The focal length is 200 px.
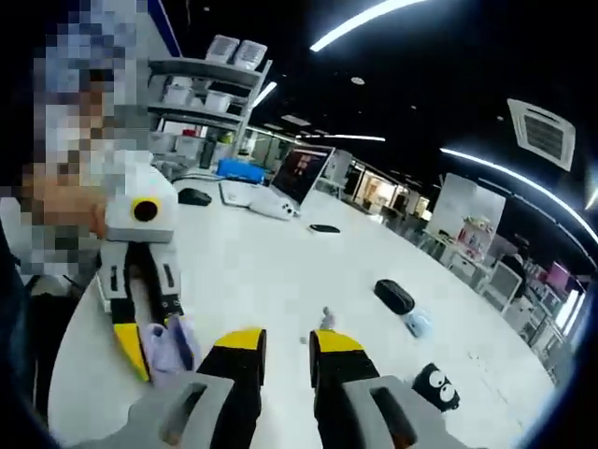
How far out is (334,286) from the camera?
12.71 inches

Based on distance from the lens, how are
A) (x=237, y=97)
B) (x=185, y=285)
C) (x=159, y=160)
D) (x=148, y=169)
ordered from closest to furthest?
1. (x=148, y=169)
2. (x=185, y=285)
3. (x=159, y=160)
4. (x=237, y=97)

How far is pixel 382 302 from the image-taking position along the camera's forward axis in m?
0.32

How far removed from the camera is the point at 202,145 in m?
1.74

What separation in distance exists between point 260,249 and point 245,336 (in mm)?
277

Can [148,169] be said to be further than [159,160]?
No

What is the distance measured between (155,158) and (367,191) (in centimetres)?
512.2

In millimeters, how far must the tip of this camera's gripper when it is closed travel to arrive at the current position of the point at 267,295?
135

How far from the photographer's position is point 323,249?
467mm

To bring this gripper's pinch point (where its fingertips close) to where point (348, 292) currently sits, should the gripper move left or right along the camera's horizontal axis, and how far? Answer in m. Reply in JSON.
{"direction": "right", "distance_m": 0.087}

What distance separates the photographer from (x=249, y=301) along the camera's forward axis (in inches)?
9.07

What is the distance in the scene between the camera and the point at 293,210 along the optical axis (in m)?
0.59

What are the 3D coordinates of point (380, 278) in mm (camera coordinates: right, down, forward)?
(203, 96, 412)

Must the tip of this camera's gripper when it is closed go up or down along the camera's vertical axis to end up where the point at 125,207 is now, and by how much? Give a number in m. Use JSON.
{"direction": "up", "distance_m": 0.079}

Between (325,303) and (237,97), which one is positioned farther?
(237,97)

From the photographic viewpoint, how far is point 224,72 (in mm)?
1466

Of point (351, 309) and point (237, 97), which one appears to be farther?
point (237, 97)

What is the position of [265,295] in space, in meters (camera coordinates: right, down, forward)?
(-0.035, 0.078, 0.252)

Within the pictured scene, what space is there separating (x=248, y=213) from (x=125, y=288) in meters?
0.43

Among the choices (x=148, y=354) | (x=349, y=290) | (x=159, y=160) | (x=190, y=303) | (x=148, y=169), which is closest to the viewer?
(x=148, y=354)

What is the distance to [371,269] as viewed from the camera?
44.1 cm

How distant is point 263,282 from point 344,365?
21.9 cm

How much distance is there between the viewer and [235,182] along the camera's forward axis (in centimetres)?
82.1

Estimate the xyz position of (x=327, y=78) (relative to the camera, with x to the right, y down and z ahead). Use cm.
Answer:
(57.8, -257.6, 241.1)

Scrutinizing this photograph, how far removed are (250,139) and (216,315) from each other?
20.148 ft

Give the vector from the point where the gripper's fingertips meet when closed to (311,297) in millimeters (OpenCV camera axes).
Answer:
(17, 34, 149)

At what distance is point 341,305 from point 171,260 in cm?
23.7
